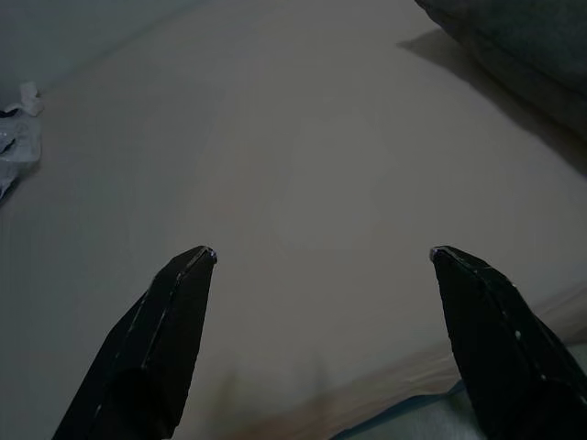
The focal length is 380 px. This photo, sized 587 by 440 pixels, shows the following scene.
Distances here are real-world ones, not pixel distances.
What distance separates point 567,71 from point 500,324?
35.6 cm

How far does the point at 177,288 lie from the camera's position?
0.084 m

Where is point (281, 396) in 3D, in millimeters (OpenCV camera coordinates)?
(-13, 159, 331)

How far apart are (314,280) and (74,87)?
2.525 ft

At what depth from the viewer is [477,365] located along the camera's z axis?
84 millimetres

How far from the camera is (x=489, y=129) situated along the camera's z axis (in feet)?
1.407

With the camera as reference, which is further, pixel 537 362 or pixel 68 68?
pixel 68 68

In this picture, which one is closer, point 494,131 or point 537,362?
point 537,362

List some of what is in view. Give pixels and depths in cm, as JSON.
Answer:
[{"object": "pillow", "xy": [513, 37], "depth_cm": 36.5}]

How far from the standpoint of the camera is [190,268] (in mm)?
93

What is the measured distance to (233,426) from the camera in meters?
0.326

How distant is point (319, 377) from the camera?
33.2cm

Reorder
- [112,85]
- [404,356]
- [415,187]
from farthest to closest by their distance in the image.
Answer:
1. [112,85]
2. [415,187]
3. [404,356]

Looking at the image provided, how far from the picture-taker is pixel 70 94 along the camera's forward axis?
81.6cm

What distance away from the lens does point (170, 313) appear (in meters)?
0.078

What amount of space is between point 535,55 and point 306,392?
0.376m

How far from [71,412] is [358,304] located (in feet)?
1.021

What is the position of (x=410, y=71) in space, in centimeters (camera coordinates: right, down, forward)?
(15.7, -20.1, 51.6)
